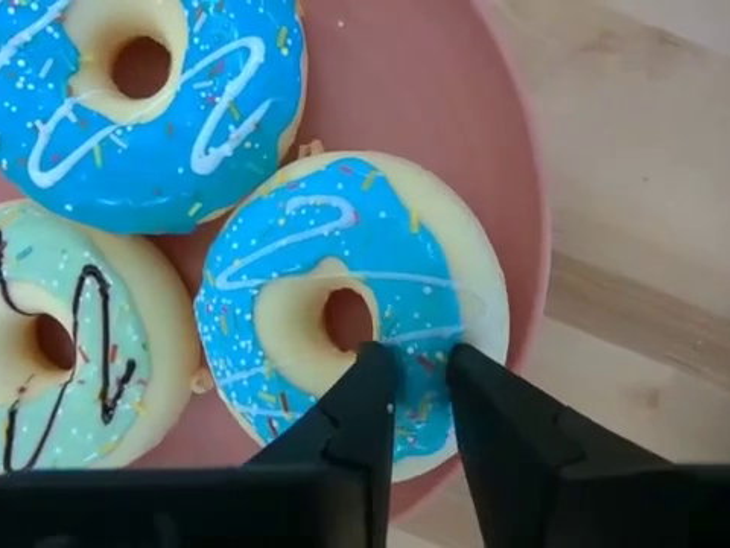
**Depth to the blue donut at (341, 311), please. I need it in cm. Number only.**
12.7

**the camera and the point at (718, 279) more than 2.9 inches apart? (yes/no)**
yes

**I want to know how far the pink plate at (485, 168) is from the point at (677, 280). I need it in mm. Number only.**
67

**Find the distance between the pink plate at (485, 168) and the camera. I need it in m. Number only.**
0.129

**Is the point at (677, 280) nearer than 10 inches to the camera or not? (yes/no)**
yes

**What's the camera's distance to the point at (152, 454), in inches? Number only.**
5.9

